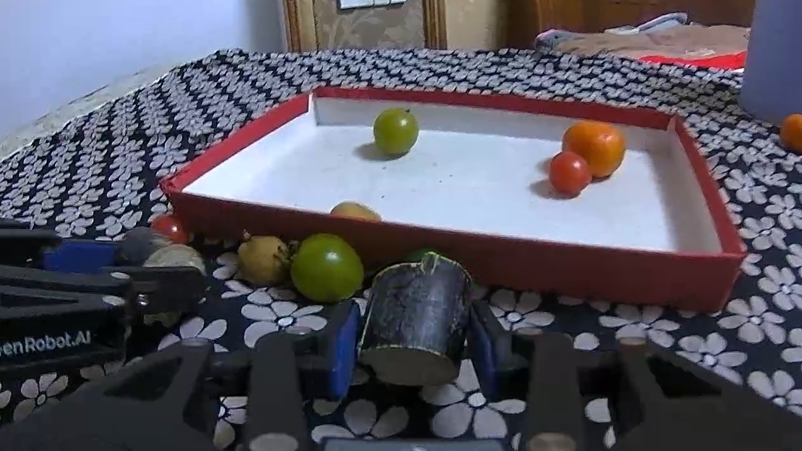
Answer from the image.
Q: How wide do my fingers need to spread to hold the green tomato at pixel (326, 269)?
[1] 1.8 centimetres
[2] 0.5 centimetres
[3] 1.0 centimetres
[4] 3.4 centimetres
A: 4
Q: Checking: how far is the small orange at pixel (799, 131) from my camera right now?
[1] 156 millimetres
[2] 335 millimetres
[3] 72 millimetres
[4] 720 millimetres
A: 2
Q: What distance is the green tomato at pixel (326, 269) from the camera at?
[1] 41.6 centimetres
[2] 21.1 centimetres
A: 2
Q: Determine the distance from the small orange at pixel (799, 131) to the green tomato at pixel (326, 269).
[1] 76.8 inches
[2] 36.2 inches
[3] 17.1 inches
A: 3
